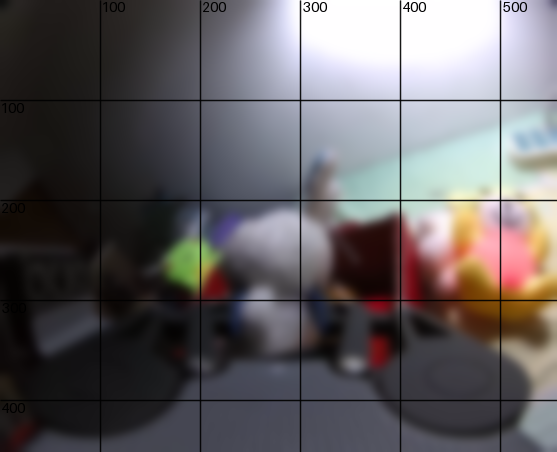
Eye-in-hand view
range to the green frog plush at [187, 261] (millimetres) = 595
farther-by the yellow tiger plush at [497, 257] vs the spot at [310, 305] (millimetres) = 64
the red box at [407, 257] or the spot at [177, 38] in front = red box at [407, 257]
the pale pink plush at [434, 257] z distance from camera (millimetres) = 231
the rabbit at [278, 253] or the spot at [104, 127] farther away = spot at [104, 127]
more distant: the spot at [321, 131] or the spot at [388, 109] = spot at [321, 131]
